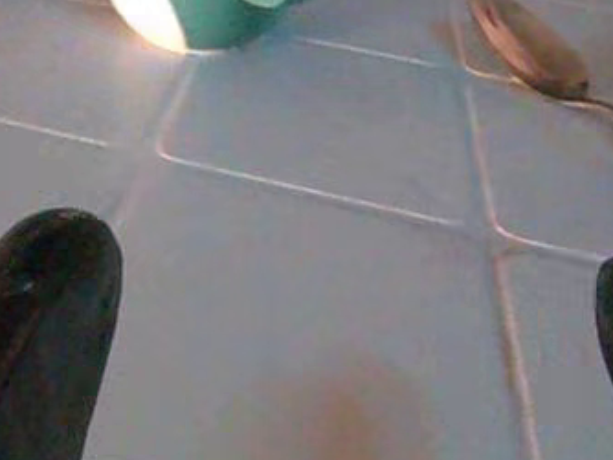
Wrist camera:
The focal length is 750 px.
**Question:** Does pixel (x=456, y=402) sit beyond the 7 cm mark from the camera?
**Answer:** Yes

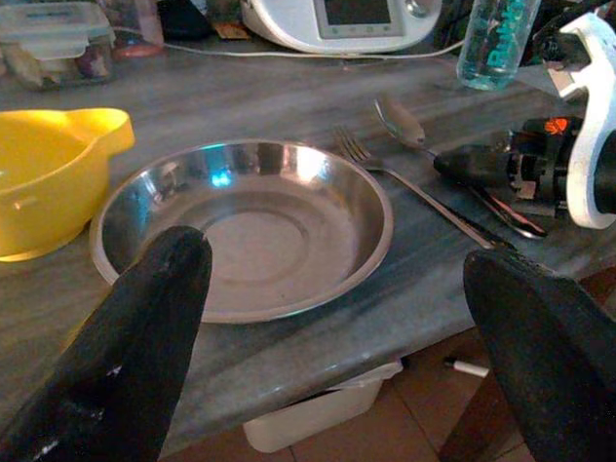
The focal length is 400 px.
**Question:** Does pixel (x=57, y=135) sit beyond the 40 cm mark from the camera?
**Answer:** No

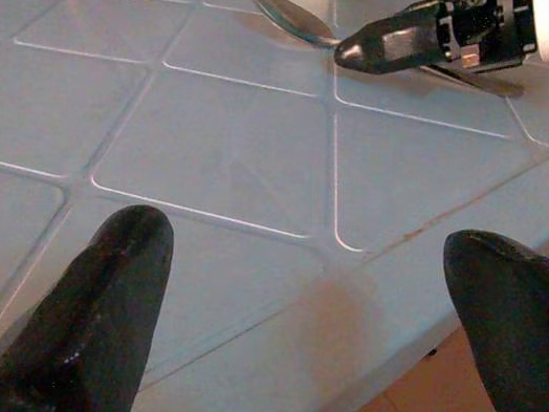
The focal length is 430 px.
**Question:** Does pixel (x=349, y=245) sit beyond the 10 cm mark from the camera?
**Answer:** Yes

